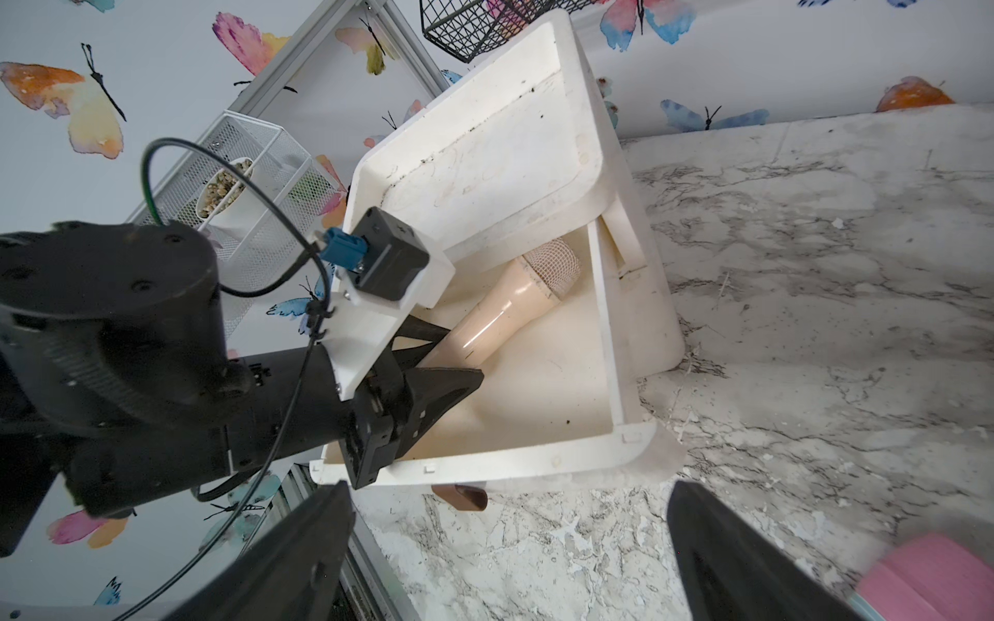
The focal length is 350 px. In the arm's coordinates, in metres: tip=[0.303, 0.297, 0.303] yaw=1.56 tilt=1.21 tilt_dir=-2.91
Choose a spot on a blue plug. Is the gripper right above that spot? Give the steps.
Blue plug: pixel (341, 253)
Spot straight below the gripper: (689, 575)
Offset right in the image ~ -0.056 m
Offset up in the image ~ 0.089 m
Image right, in the arm's axes = (cos(yaw), sin(yaw)) = (cos(1.56), sin(1.56)) = (0.011, 1.000)
Image up, in the arm's axes = (-sin(yaw), cos(yaw)) = (-1.000, 0.011)
Move = offset right * image right + offset up * image up = -0.056 * (0.011, 1.000) + 0.089 * (-1.000, 0.011) = (-0.090, -0.055) m
Target = tip + move = (0.303, 0.297) + (-0.090, -0.055) = (0.213, 0.242) m
Distance to move = sqrt((-0.090)**2 + (-0.055)**2) = 0.105 m
Lined up (within 0.02 m)? 0.105 >= 0.02, so no
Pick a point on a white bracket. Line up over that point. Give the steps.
White bracket: pixel (365, 327)
Spot straight below the gripper: (689, 575)
Offset right in the image ~ -0.074 m
Offset up in the image ~ 0.079 m
Image right, in the arm's axes = (cos(yaw), sin(yaw)) = (cos(1.56), sin(1.56)) = (0.011, 1.000)
Image up, in the arm's axes = (-sin(yaw), cos(yaw)) = (-1.000, 0.011)
Move = offset right * image right + offset up * image up = -0.074 * (0.011, 1.000) + 0.079 * (-1.000, 0.011) = (-0.080, -0.073) m
Target = tip + move = (0.303, 0.297) + (-0.080, -0.073) = (0.223, 0.224) m
Distance to move = sqrt((-0.080)**2 + (-0.073)**2) = 0.108 m
Lined up already (within 0.02 m)? 0.108 >= 0.02, so no
